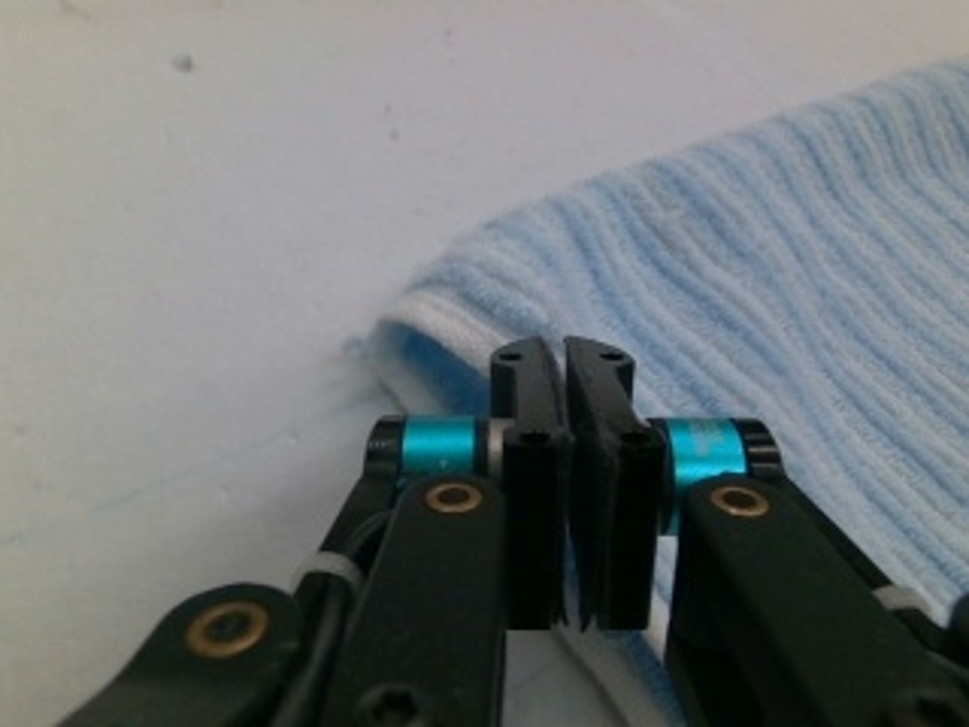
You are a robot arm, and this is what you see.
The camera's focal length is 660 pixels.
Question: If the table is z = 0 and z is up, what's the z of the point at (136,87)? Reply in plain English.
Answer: It's 0 mm up.

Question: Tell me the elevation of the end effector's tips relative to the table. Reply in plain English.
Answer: The tips are 17 mm up.

